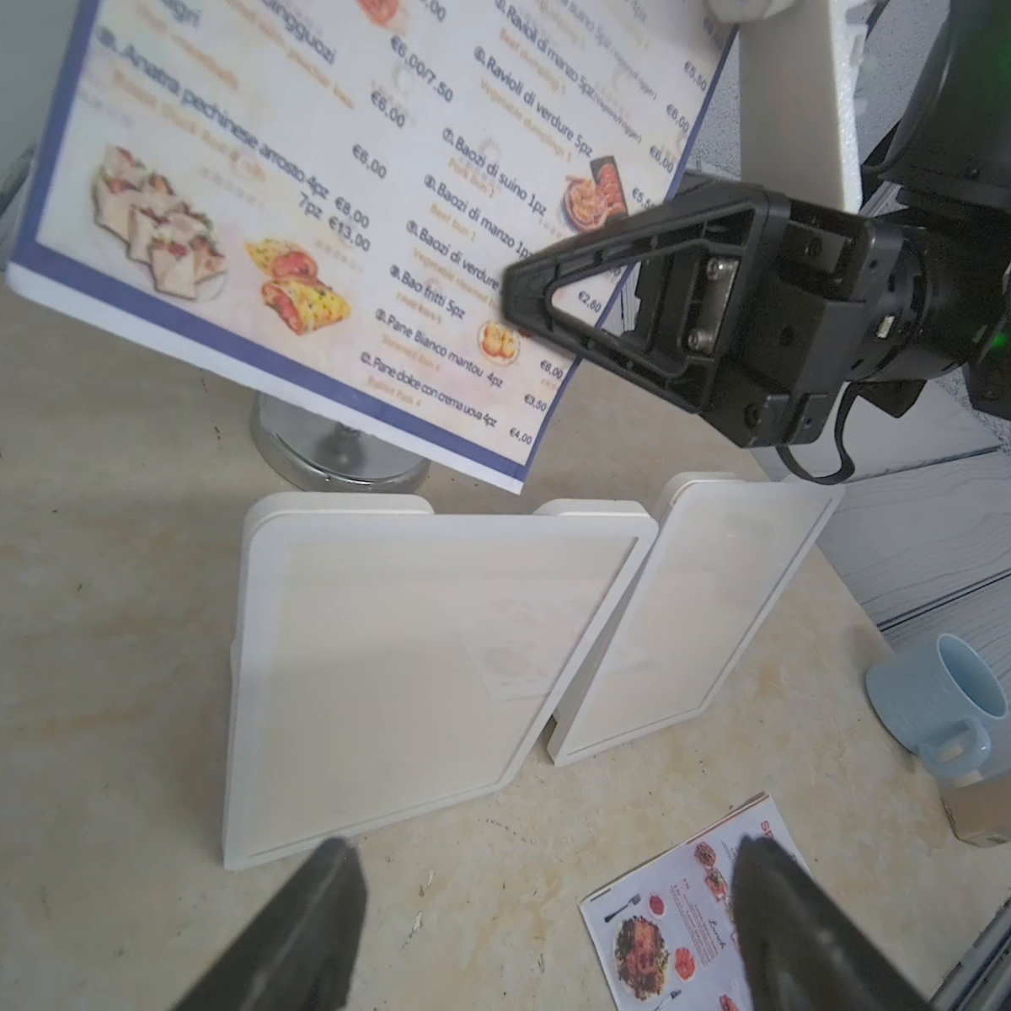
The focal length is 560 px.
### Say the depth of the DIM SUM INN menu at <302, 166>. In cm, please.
Looks like 13.5 centimetres.

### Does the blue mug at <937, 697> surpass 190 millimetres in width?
no

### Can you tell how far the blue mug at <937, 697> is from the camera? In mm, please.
Maybe 551 millimetres.

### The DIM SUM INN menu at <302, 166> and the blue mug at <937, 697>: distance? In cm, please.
Approximately 65.5 centimetres.

